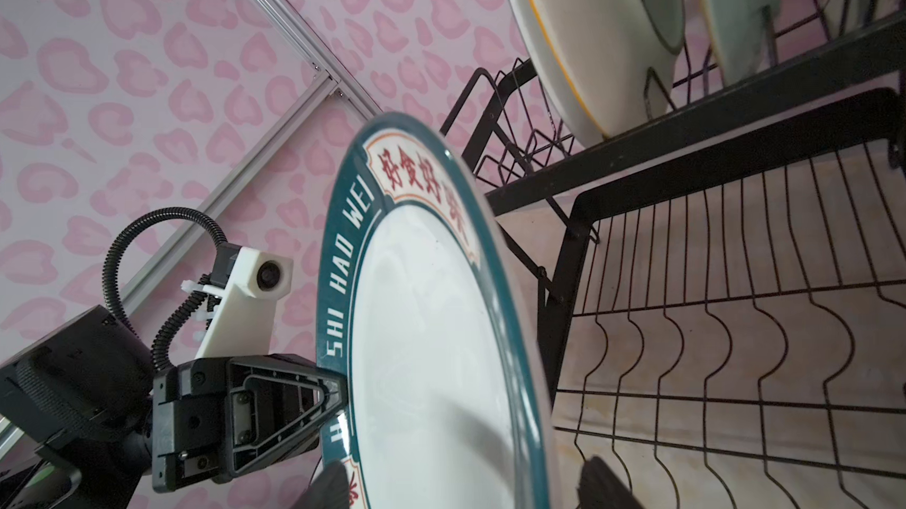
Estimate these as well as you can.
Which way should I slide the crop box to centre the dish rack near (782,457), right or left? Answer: right
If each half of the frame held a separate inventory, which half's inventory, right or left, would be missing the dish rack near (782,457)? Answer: left
